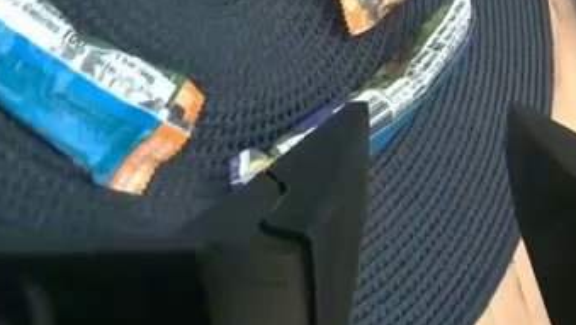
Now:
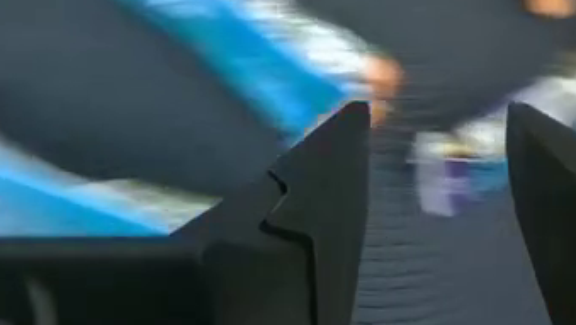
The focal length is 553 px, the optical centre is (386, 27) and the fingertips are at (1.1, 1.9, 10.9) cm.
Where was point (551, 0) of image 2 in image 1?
[358, 19]
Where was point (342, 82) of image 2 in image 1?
[156, 109]
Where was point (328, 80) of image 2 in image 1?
[140, 108]
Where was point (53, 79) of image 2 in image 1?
out of view
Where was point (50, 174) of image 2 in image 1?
out of view
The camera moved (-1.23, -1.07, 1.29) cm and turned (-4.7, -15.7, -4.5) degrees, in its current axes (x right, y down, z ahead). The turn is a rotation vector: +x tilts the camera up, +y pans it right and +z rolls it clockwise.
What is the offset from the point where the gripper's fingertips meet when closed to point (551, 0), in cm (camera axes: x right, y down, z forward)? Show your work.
Match in image 1: (358, 19)
Lens distortion: small
Corrected for the turn = (358, 19) rotated by (4.7, 15.7, 4.5) degrees = (514, -24)
Parallax in x = 514 − 551 = -37 px
Pixels from centre = 514 − 386 = 128 px
Depth = (focal length × move right − pixels from centre × move ahead) ÷ parallax = (553 × (-1.23) − 128 × 1.29) ÷ (-37) = (-680.19 − 165.12) ÷ (-37) = -845.31 ÷ (-37) = 22.8 cm
Right of the camera = (x − centre x) × depth ÷ focal length = (551 − 386) × 22.8 ÷ 553 = 6.8 cm
Down from the camera = (y − centre y) × depth ÷ focal length = (0 − 27) × 22.8 ÷ 553 = -1.1 cm
From the fingertips = (right, down, depth) − fingertips = (6.8, -1.1, 22.8) − (1.1, 1.9, 10.9) = (5.7, -3.0, 11.9) cm
Would the fingertips close on that exact spot? no
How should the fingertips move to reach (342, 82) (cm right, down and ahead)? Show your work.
Match in image 1: (156, 109)
Lens distortion: small
Corrected for the turn = (156, 109) rotated by (4.7, 15.7, 4.5) degrees = (317, 48)
Parallax in y = 48 − 82 = -34 px
Pixels from centre = 48 − 27 = 21 px
Depth = (focal length × move down − pixels from centre × move ahead) ÷ parallax = (553 × (-1.07) − 21 × 1.29) ÷ (-34) = (-591.71 − 27.09) ÷ (-34) = -618.8 ÷ (-34) = 18.2 cm
Right of the camera = (x − centre x) × depth ÷ focal length = (342 − 386) × 18.2 ÷ 553 = -1.4 cm
Down from the camera = (y − centre y) × depth ÷ focal length = (82 − 27) × 18.2 ÷ 553 = 1.8 cm
From the fingertips = (right, down, depth) − fingertips = (-1.4, 1.8, 18.2) − (1.1, 1.9, 10.9) = (-2.5, -0.1, 7.3) cm
Would the fingertips close on that exact spot? no
